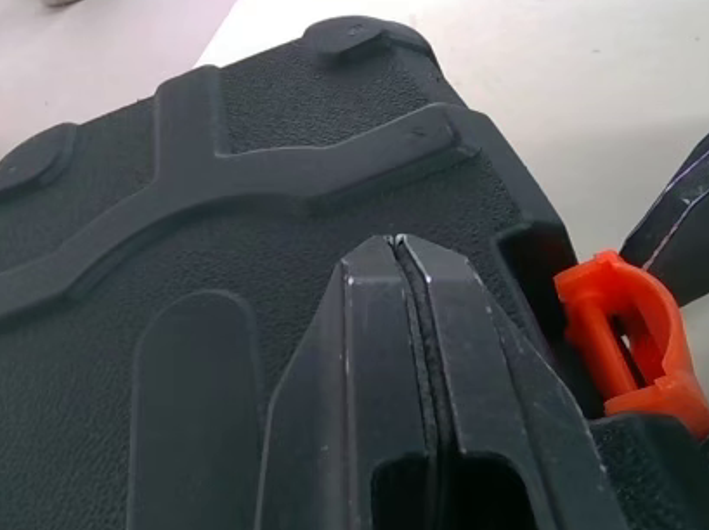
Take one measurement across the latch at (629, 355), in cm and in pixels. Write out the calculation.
Physical size ≈ 1.5 cm
Edge pixels: (591, 375), (683, 329)
Size in pixels = sqrt((683 - 591)^2 + (375 - 329)^2) = 103 px
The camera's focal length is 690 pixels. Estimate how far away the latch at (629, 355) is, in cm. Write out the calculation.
Depth = focal length * physical size / size in pixels = 690 * 1.5 / 103 = 10.0 cm
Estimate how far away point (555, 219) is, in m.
0.12
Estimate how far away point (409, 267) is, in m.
0.08
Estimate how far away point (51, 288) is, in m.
0.16
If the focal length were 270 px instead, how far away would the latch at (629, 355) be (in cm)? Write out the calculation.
Depth = focal length * physical size / size in pixels = 270 * 1.5 / 103 = 3.9 cm
